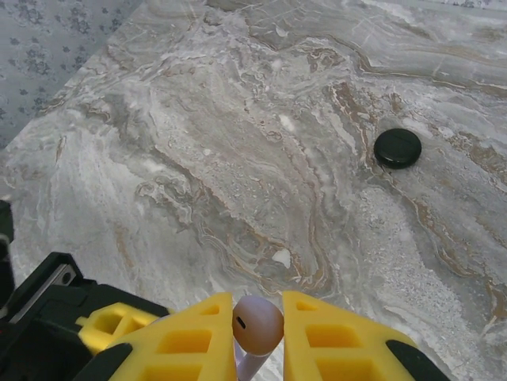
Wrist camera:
I need the width of the black puck. (Unit: cm) Reply in plain English. The black puck: about 4.9 cm.
What distance is there between the pale lilac earbud at column 257, row 324 and the black puck at column 398, row 148 (cm)? Reply in plain English. That's roughly 31.0 cm.
